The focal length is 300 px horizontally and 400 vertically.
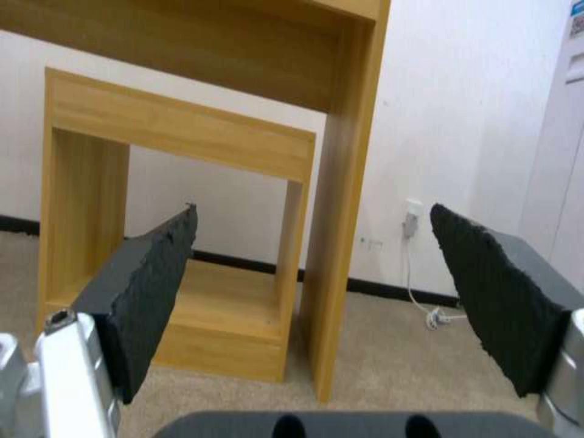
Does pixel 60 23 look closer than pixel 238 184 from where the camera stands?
Yes

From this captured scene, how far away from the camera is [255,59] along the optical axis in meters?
0.945

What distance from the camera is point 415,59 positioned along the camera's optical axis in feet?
4.404

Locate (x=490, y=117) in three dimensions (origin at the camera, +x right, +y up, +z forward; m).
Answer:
(0.948, 0.357, 1.404)

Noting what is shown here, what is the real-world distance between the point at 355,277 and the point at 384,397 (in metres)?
0.668

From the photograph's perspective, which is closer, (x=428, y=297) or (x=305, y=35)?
(x=305, y=35)

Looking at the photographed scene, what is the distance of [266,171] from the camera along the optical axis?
0.700 metres

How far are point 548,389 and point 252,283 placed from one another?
99.4 cm

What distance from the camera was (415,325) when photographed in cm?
126.4

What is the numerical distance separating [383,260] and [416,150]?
427mm

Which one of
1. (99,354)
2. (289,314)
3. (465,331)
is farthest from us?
(465,331)

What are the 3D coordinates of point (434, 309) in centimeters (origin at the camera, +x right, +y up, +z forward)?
(66.1, -32.2, 136.2)

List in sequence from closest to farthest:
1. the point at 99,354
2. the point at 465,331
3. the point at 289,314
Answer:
1. the point at 99,354
2. the point at 289,314
3. the point at 465,331

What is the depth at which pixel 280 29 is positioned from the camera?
906 mm

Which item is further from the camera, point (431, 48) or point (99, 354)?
point (431, 48)

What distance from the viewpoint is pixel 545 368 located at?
0.260 ft

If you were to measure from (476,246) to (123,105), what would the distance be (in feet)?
2.395

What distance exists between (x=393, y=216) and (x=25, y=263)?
4.882ft

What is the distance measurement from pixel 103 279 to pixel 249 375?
748 mm

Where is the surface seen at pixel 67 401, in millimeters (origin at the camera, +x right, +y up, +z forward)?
(-41, -25, 53)

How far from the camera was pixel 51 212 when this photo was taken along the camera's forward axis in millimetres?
662

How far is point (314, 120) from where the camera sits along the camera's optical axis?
1.340 metres

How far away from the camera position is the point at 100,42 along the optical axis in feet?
3.004
